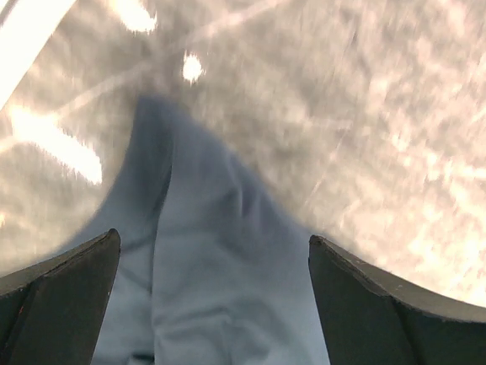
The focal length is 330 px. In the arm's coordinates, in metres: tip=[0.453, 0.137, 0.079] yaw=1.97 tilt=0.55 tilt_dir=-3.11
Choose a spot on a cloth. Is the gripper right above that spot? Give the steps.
Cloth: pixel (211, 321)
Where the gripper would land: (196, 196)
Offset right in the picture ≈ 0.010 m
Offset up in the picture ≈ -0.102 m
Picture right, in the arm's axes = (cos(yaw), sin(yaw)) = (cos(1.97), sin(1.97)) = (-0.389, 0.921)
Picture up, in the arm's axes = (-sin(yaw), cos(yaw)) = (-0.921, -0.389)
Move = offset right * picture right + offset up * picture up = 0.010 * (-0.389, 0.921) + (-0.102) * (-0.921, -0.389) = (0.090, 0.049) m
Goal = tip + move = (0.453, 0.137) + (0.090, 0.049) = (0.543, 0.186) m
Distance to move = sqrt(0.090^2 + 0.049^2) = 0.102 m
Lined up (within 0.02 m)? 0.102 >= 0.02, so no
